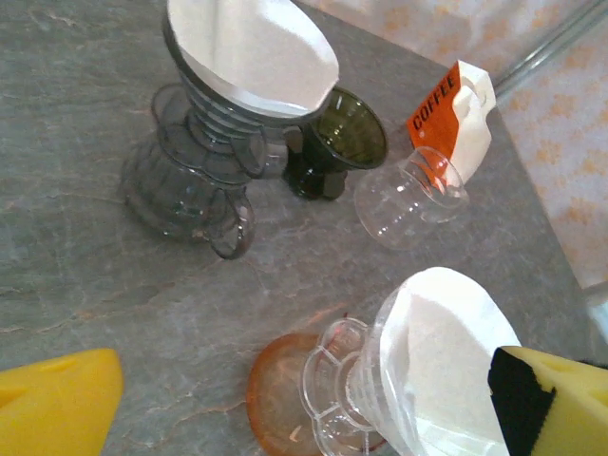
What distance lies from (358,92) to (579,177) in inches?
19.60

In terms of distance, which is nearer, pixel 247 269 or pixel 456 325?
pixel 456 325

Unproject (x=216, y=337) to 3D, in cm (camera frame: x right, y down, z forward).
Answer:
(-6.9, 9.0, 30.9)

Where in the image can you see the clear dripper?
(334, 385)

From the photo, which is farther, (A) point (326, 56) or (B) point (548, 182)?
(B) point (548, 182)

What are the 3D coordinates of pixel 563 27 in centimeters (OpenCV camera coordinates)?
(53.6, -40.9, 75.1)

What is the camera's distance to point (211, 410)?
0.929ft

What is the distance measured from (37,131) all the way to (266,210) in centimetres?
21.2

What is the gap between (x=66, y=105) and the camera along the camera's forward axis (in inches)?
13.09

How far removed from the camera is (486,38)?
75.8 cm

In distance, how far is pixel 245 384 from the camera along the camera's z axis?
0.998 feet

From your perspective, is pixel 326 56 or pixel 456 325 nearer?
pixel 456 325

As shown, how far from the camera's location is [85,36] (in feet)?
1.231

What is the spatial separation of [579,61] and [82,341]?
0.960m

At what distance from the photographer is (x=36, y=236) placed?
276 mm

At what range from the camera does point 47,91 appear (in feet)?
1.080

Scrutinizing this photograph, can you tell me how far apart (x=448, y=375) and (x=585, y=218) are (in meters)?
0.691

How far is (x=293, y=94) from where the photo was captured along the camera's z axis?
20.3 cm
